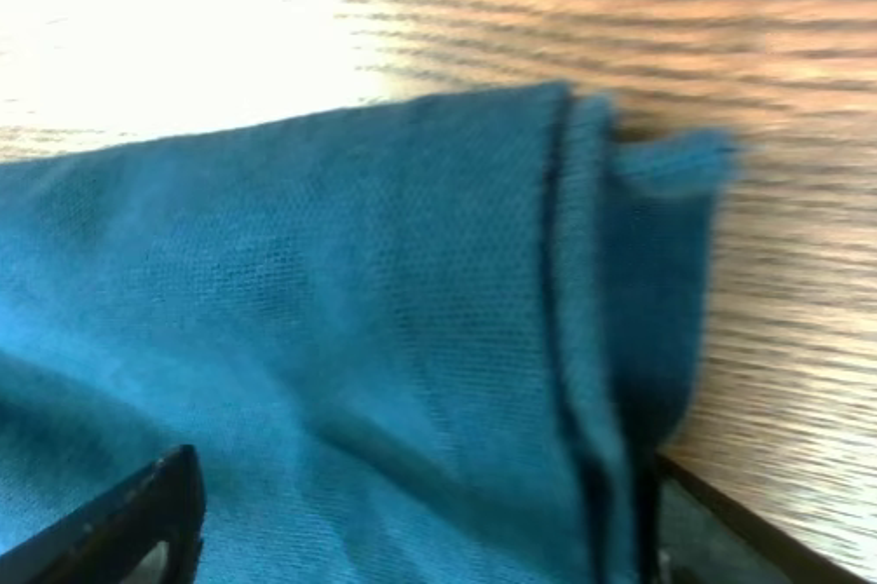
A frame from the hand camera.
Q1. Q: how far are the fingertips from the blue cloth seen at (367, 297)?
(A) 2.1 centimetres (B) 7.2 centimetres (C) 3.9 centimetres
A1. C

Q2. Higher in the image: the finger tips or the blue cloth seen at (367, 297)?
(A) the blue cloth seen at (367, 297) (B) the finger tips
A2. A

